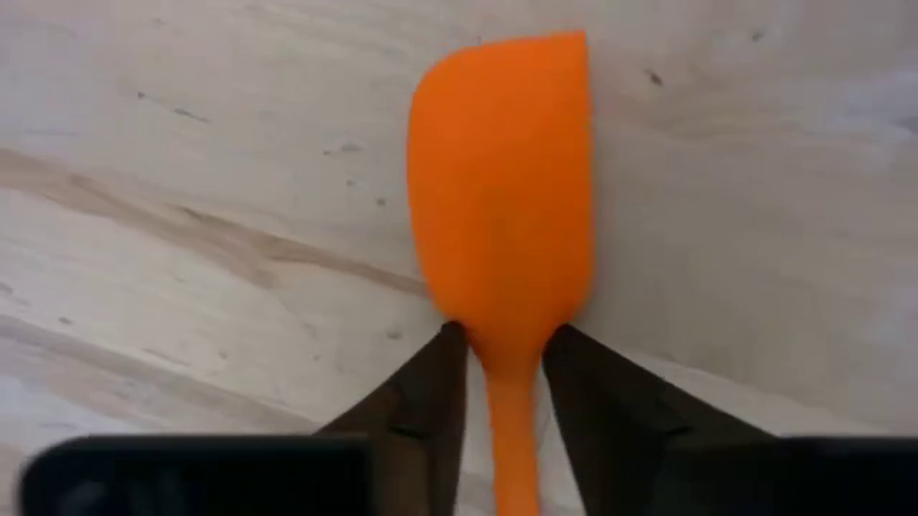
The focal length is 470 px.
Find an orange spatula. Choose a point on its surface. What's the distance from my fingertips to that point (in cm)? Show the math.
Where the fingertips would meet: at (506, 339), depth ≈ 10.9 cm
Orange spatula: at (504, 171), depth ≈ 9.7 cm
Ahead = object depth - fingertip depth = 9.7 - 10.9 = -1.2 cm
Right of the fingertips ≈ -0.2 cm
Down from the fingertips ≈ -3.7 cm
Distance = √(ahead² + right² + down²) = √((-1.2)² + (-0.2)² + (-3.7)²) = 3.9 cm
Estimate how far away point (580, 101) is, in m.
0.10
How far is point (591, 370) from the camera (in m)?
0.08
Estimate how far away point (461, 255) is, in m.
0.10
